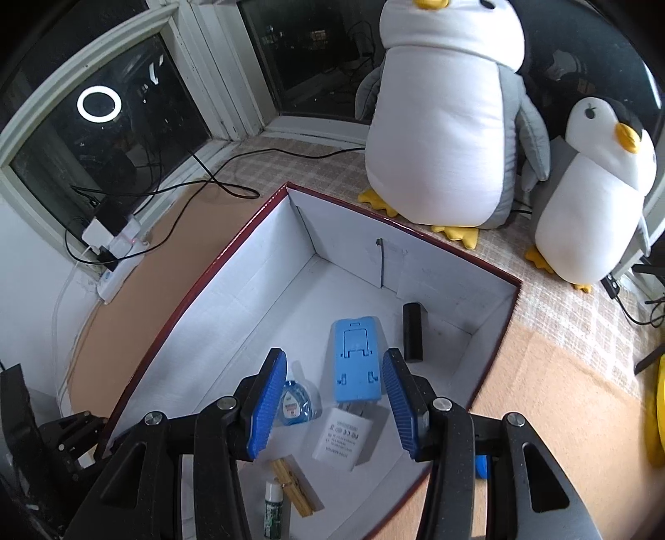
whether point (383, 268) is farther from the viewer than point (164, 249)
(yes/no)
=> no
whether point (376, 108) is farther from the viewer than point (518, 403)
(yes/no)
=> yes
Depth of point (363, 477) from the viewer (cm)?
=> It's roughly 17.2cm from the lens.
